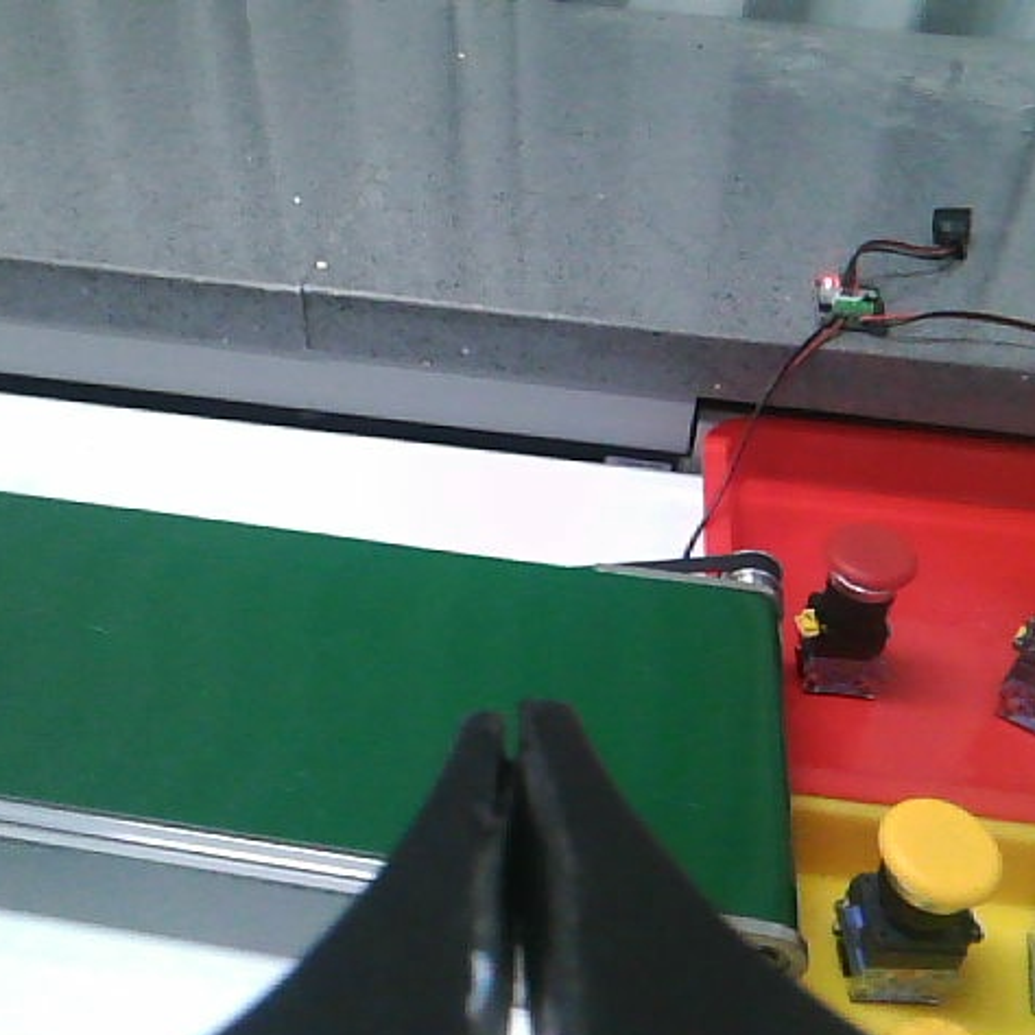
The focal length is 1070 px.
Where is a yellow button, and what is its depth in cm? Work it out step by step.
Pixel: (942, 861)
Edge pixels: (915, 799), (964, 908)
Size in pixels = sqrt((964 - 915)**2 + (908 - 799)**2) = 120 px
Real size ~ 3.6 cm
Depth = focal length * real size / size in pixels = 1070 * 3.6 / 120 = 32.1 cm
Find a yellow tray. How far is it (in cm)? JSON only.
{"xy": [835, 830], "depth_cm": 41.0}
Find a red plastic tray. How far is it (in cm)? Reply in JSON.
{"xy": [996, 514], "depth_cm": 59.5}
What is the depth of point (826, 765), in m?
0.458
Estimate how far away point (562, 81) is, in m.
0.859
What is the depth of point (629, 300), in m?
0.585
